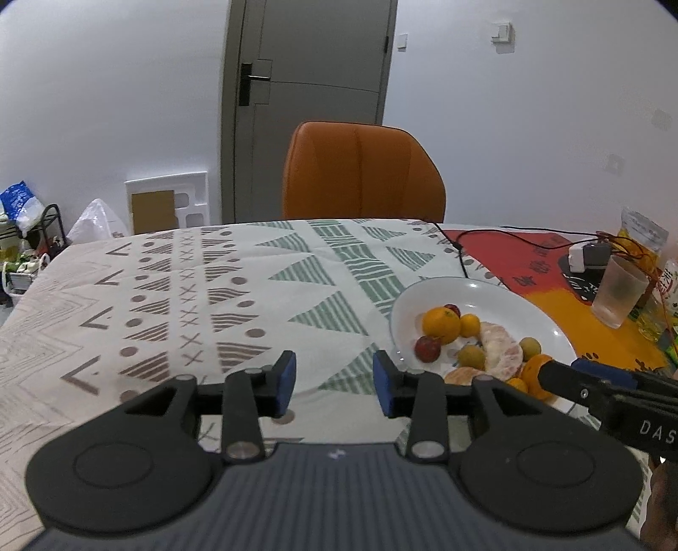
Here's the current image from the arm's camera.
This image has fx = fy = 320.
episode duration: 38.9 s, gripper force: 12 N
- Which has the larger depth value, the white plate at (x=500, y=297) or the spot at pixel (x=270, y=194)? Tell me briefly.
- The spot at pixel (x=270, y=194) is more distant.
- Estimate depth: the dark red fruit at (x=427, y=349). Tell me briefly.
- The dark red fruit at (x=427, y=349) sits about 276 millimetres away.
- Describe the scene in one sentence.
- A black gripper faces a table with a patterned cloth and a white dish of mixed fruit, with a brown-orange chair and a grey door behind it.
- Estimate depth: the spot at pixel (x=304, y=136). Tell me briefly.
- That's 689 millimetres.
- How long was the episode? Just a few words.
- 38.9 s
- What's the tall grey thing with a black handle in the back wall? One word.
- Door
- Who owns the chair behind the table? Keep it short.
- Can't tell from the photo.
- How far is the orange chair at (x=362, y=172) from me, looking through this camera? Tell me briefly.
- It's about 808 millimetres away.
